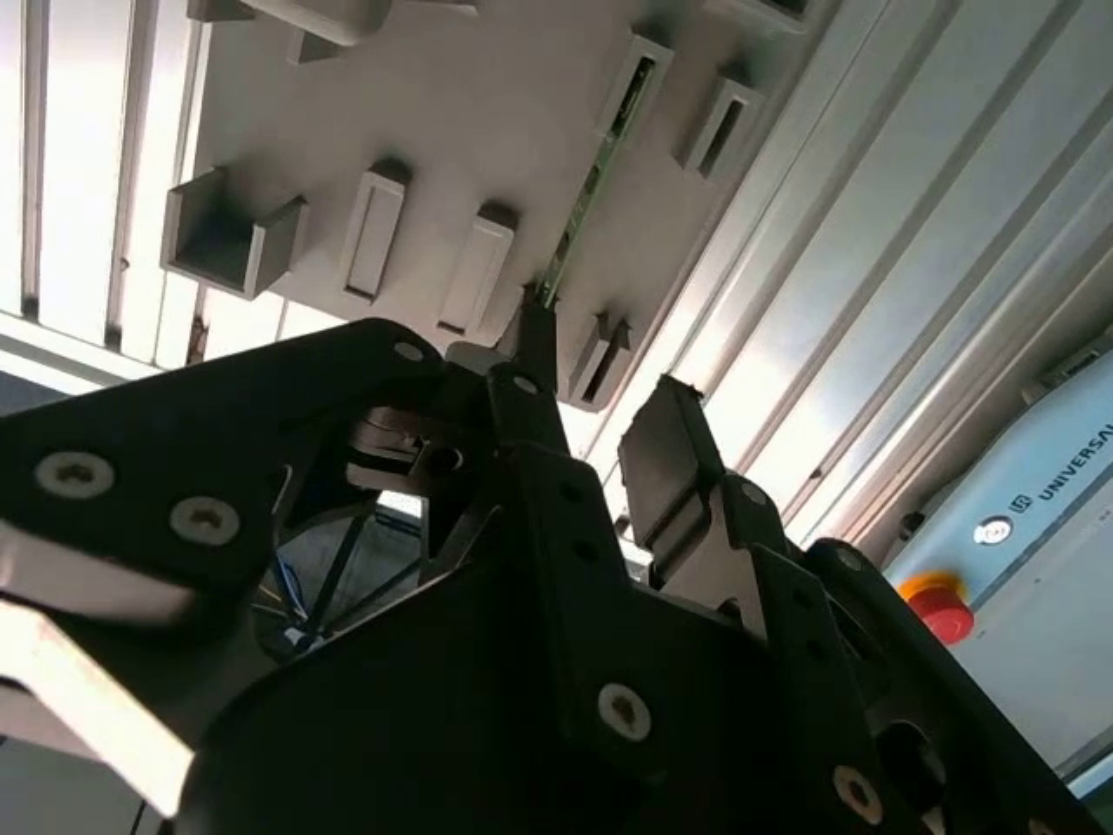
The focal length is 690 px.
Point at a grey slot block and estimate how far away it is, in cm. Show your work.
Location: (214, 244)
Opposite edges: (168, 210), (291, 254)
Size in the image = √((291 − 168)² + (254 − 210)²) = 131 px
Real size ≈ 4.9 cm
Distance from the camera = focal length × real size / size in the image = 690 × 4.9 / 131 = 25.8 cm
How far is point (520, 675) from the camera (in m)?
0.073
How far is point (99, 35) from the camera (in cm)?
26.9
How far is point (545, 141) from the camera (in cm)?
27.6
